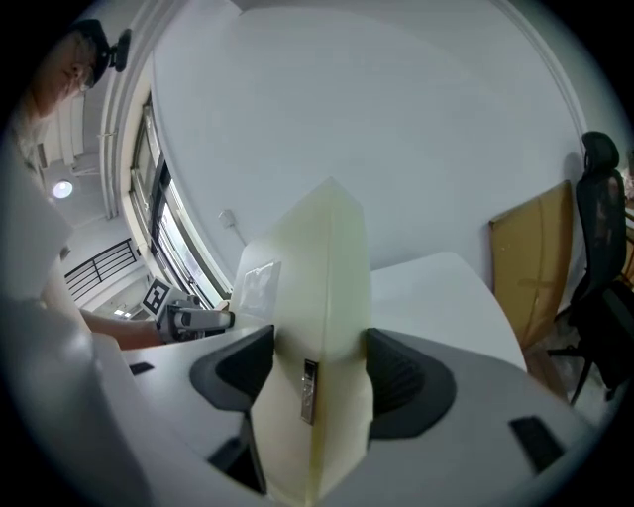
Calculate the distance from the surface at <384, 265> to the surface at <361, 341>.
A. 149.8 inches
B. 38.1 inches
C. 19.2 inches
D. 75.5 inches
C
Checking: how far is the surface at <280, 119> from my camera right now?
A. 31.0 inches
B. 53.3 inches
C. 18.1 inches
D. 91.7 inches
C
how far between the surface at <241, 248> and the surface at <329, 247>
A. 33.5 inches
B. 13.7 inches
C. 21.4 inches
A
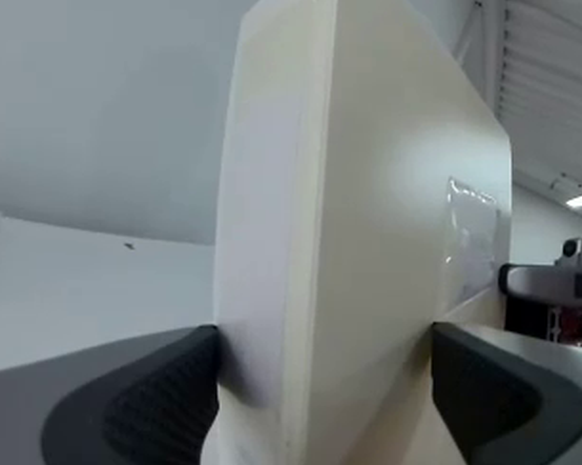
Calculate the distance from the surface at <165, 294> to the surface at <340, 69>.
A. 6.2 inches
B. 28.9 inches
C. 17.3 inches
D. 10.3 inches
C
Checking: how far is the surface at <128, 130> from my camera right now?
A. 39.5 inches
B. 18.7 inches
B
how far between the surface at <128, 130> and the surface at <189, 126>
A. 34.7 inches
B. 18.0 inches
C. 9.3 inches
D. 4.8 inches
D
